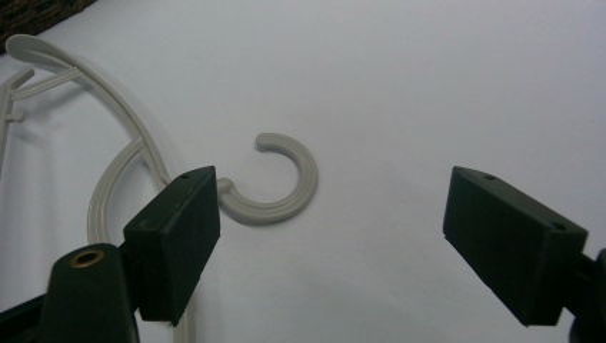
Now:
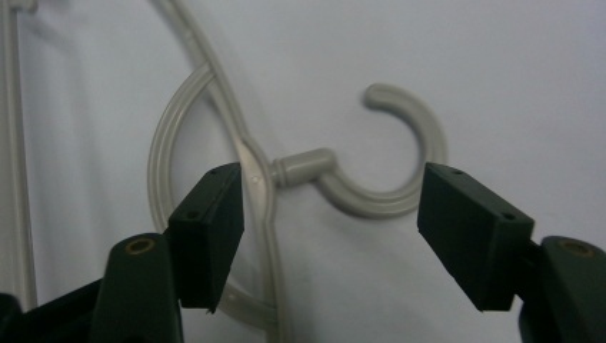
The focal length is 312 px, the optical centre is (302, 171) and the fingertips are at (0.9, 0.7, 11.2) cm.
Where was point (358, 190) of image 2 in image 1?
[251, 204]
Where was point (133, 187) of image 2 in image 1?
[77, 233]
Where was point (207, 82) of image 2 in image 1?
[140, 147]
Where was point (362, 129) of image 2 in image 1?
[254, 164]
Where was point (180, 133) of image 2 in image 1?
[119, 187]
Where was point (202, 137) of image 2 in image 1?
[137, 188]
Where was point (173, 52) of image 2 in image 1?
[118, 133]
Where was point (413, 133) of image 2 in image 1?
[294, 164]
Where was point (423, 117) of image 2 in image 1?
[300, 152]
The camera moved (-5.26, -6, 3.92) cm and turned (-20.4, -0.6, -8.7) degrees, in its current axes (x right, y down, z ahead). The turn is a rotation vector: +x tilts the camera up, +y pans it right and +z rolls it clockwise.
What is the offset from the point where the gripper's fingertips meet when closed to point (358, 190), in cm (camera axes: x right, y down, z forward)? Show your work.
Match in image 1: (251, 204)
Lens distortion: small
With the camera's turn undone = (251, 204) rotated by (20.4, 0.6, 8.7) degrees = (257, 83)
Disparity in y = 83 - 190 = -107 px
Pixels from centre = 83 - 171 = -88 px
Depth = (focal length * move down - pixels from centre * move ahead) / disparity = (312 * (-6) - (-88) * 3.92) / (-107) = (-1872 - (-344.96)) / (-107) = -1527.04 / (-107) = 14.3 cm
Right of the camera = (x - centre x) * depth / focal length = (358 - 302) * 14.3 / 312 = 2.6 cm
Down from the camera = (y - centre y) * depth / focal length = (190 - 171) * 14.3 / 312 = 0.9 cm
From the fingertips = (right, down, depth) - fingertips = (2.6, 0.9, 14.3) - (0.9, 0.7, 11.2) = (1.7, 0.2, 3.1) cm
Between the fingers? no
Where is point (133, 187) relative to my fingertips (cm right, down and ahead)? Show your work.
Match in image 1: (77, 233)
Lens distortion: small
With the camera's turn undone = (77, 233) rotated by (20.4, 0.6, 8.7) degrees = (81, 86)
Disparity in y = 86 - 187 = -101 px
Pixels from centre = 86 - 171 = -85 px
Depth = (focal length * move down - pixels from centre * move ahead) / disparity = (312 * (-6) - (-85) * 3.92) / (-101) = (-1872 - (-333.2)) / (-101) = -1538.8 / (-101) = 15.2 cm
Right of the camera = (x - centre x) * depth / focal length = (133 - 302) * 15.2 / 312 = -8.2 cm
Down from the camera = (y - centre y) * depth / focal length = (187 - 171) * 15.2 / 312 = 0.8 cm
From the fingertips = (right, down, depth) - fingertips = (-8.2, 0.8, 15.2) - (0.9, 0.7, 11.2) = (-9.1, 0.1, 4.0) cm
Between the fingers? no
